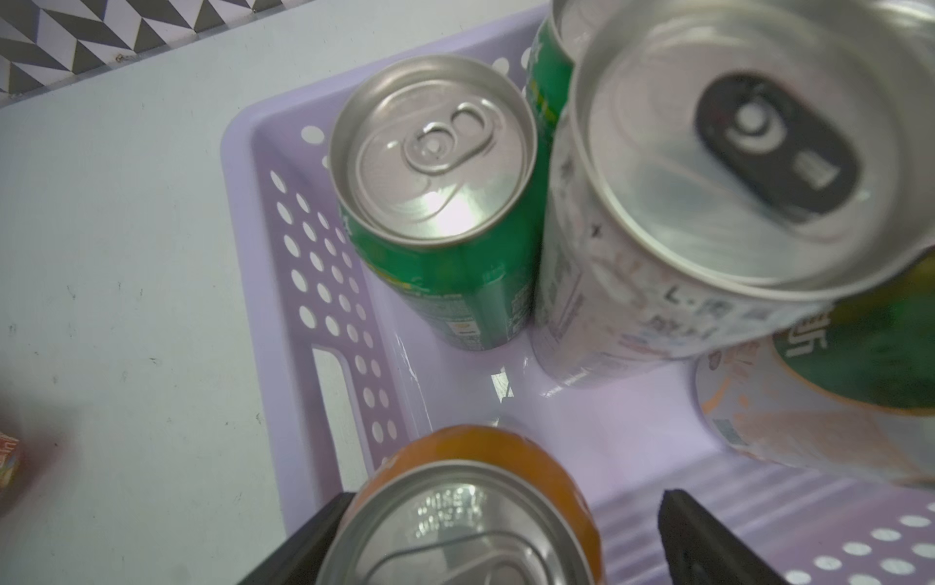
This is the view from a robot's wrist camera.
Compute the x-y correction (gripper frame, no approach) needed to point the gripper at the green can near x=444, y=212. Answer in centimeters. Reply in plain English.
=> To line the gripper up with the green can near x=444, y=212 in its own frame, it should move 1.3 centimeters left and 7.2 centimeters up.
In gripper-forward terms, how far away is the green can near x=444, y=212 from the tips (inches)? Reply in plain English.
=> Only counting the approach direction, the green can near x=444, y=212 is forward of the fingertip plane by 0.8 inches.
